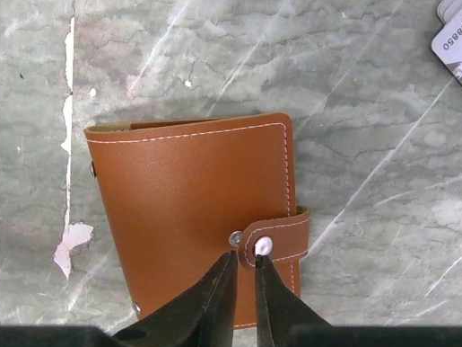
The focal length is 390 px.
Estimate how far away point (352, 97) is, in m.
0.16
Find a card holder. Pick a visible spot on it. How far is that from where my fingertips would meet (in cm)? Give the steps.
Where the fingertips would meet: at (244, 262), depth: about 14.9 cm
Card holder: at (195, 174), depth: about 14.8 cm
Forward = object depth - fingertip depth = 14.8 - 14.9 = -0.1 cm
Right of the fingertips: about -1.9 cm
Down from the fingertips: about -3.3 cm
Straight-line distance = sqrt(forward^2 + right^2 + down^2) = sqrt((-0.1)^2 + (-1.9)^2 + (-3.3)^2) = 3.8 cm
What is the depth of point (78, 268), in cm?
18.6
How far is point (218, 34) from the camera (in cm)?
14.4
